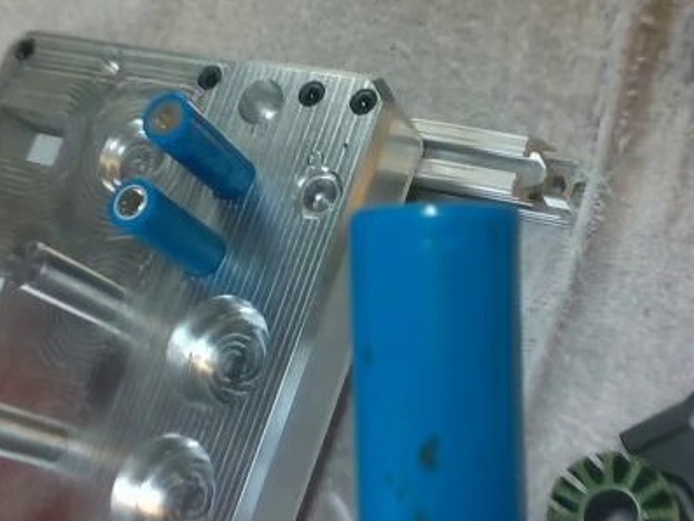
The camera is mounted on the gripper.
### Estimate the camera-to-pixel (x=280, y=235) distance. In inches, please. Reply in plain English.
14.4 in or so.

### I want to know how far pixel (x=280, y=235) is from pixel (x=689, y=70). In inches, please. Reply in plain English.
Somewhere around 6.3 in.

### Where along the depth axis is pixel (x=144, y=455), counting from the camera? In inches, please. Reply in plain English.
Around 14.1 in.

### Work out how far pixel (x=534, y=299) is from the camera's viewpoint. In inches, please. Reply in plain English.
It's roughly 14.9 in from the lens.

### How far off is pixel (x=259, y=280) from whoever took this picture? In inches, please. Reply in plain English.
About 14.3 in from the camera.

